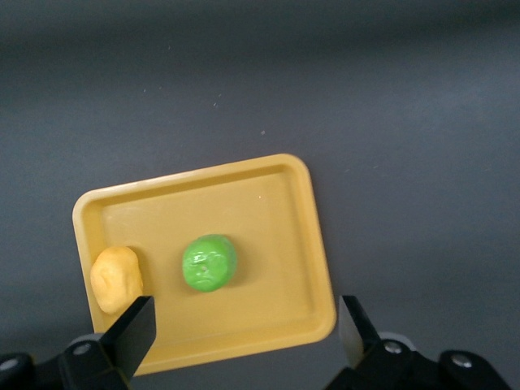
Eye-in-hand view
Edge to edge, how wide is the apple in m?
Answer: 0.068 meters
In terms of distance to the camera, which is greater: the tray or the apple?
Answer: The tray
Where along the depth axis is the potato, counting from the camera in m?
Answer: 0.395 meters
